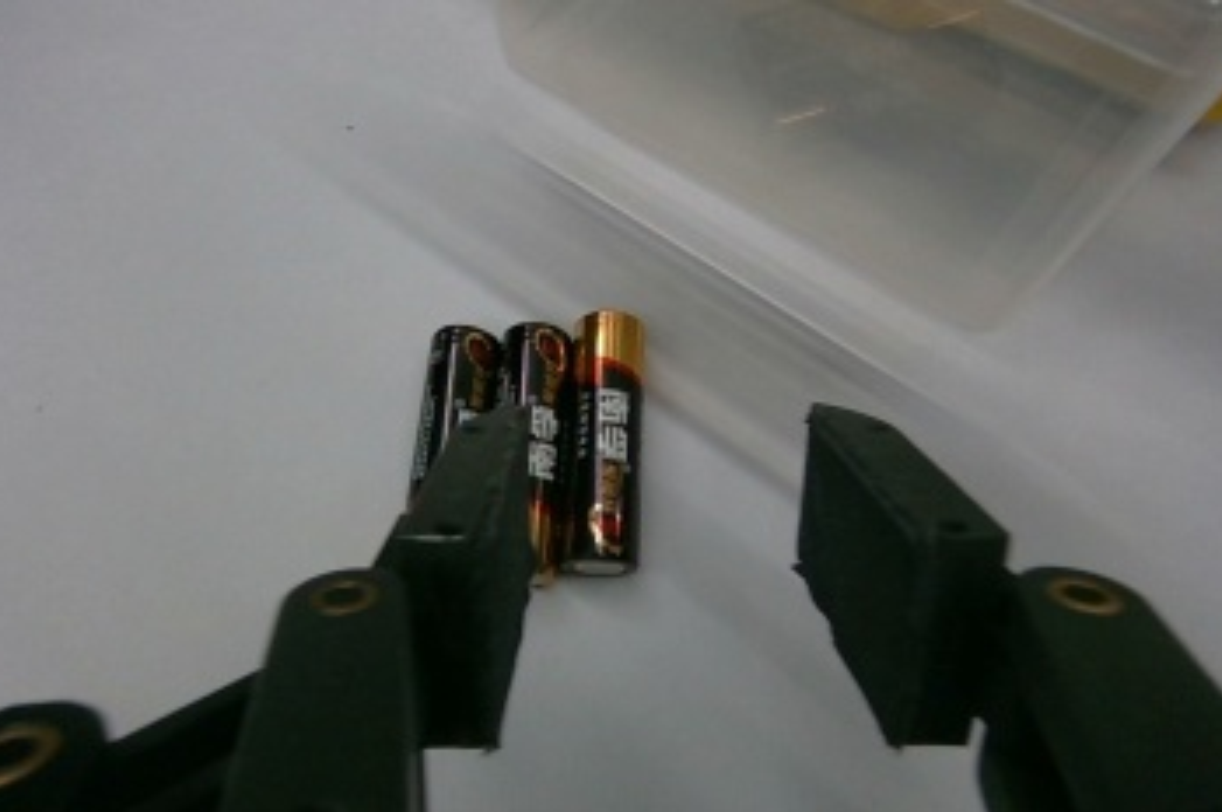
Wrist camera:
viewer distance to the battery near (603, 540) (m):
0.134
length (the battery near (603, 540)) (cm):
5.2
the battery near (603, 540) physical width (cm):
1.2
